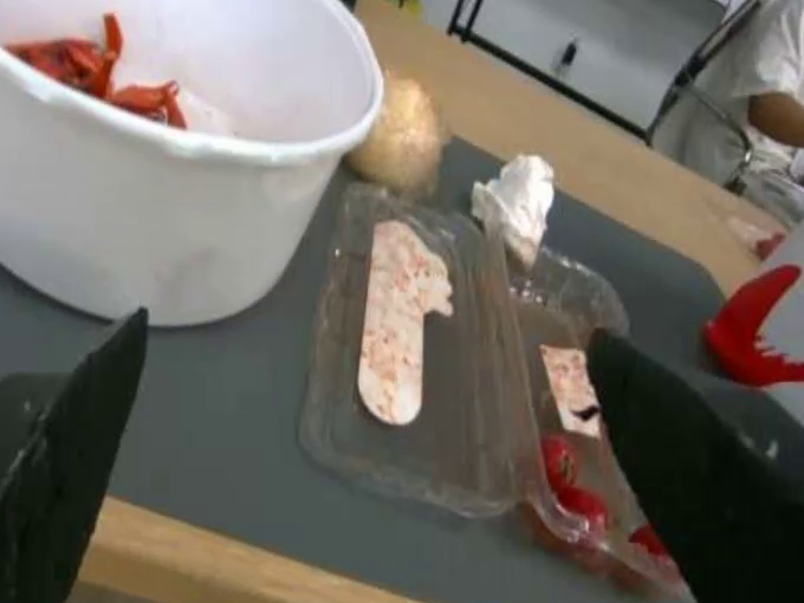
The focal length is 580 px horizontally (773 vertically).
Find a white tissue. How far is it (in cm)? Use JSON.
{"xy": [512, 203], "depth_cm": 44.2}
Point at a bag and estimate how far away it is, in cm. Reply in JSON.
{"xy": [801, 334], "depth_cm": 41.0}
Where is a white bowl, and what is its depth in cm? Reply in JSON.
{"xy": [118, 212], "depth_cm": 21.5}
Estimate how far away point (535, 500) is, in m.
0.262
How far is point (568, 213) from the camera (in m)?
0.548
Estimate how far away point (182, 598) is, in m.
0.224
